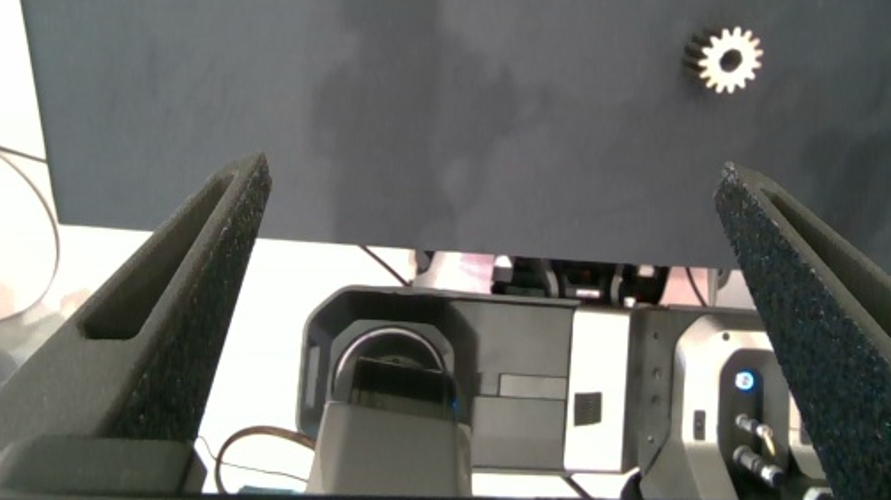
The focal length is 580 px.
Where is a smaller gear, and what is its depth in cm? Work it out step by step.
Pixel: (722, 53)
Opposite edges: (721, 31), (729, 92)
Span in pixels = √((729 - 721)² + (92 - 31)²) = 62 px
Actual span ≈ 4.0 cm
Depth = focal length × actual span / span in pixels = 580 × 4.0 / 62 = 37.4 cm
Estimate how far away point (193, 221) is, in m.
0.101
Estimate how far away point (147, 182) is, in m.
0.403
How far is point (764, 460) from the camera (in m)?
0.503
